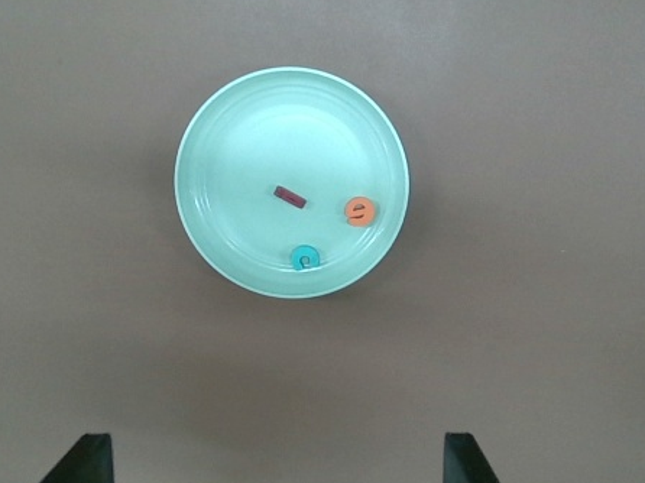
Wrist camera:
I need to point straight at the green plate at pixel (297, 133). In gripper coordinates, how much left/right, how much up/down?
Shift 6 millimetres left and 119 millimetres up.
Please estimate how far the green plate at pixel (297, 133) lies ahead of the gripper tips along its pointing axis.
Around 327 millimetres forward.
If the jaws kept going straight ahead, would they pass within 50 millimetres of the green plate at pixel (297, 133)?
no
